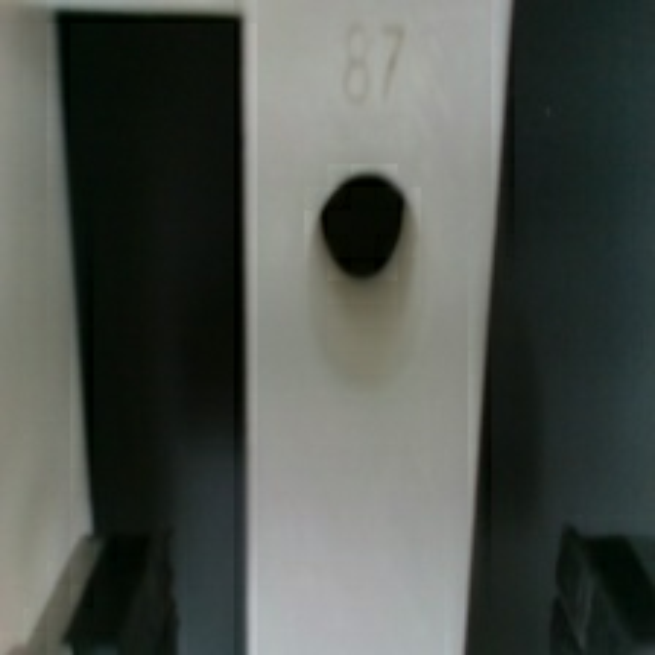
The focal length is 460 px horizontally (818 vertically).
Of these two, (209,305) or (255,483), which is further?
(209,305)

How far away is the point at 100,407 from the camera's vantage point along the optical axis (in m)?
0.096

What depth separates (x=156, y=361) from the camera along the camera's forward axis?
94 millimetres

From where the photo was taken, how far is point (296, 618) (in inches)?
2.65

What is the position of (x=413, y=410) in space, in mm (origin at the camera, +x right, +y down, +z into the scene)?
(11, 7, 62)

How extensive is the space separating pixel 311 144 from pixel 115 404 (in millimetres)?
60

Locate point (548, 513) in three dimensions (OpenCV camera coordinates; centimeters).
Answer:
(4.5, 2.2, 9.6)

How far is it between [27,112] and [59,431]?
0.115 feet

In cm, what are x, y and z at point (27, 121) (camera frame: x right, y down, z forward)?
(-5.4, -2.0, 8.2)

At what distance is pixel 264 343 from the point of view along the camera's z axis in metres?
0.062

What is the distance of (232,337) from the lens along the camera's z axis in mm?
92

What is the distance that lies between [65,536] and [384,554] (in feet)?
0.217

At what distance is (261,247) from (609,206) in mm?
66

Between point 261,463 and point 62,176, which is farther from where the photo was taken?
point 62,176

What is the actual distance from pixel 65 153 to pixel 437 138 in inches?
2.76

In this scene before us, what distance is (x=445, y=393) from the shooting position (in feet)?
0.203

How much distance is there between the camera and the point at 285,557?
6.6 centimetres

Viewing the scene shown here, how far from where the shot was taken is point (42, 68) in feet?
0.272

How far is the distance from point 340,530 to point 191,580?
0.051 m

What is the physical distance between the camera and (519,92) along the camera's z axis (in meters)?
0.083
